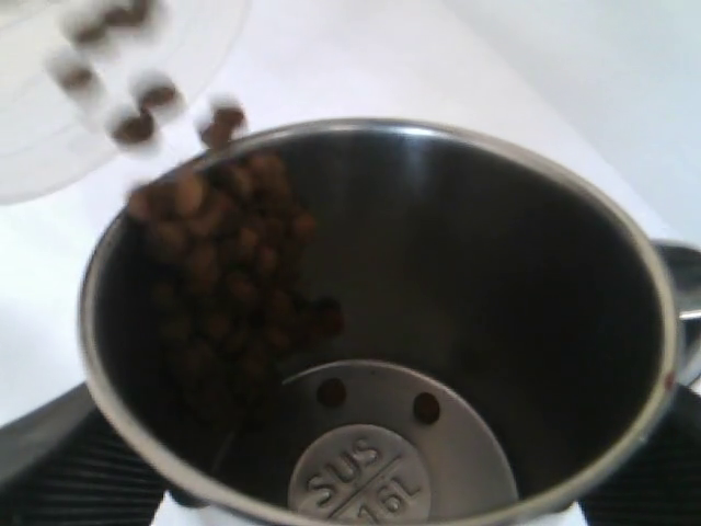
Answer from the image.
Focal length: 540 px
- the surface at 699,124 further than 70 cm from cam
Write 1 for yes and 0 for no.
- 0
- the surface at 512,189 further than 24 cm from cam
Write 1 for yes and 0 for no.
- 0
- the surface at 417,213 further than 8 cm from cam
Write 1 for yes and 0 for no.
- 1
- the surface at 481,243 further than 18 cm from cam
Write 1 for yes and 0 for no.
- 0
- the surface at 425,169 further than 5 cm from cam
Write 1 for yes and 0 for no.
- 1
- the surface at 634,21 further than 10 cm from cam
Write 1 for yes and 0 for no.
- 1
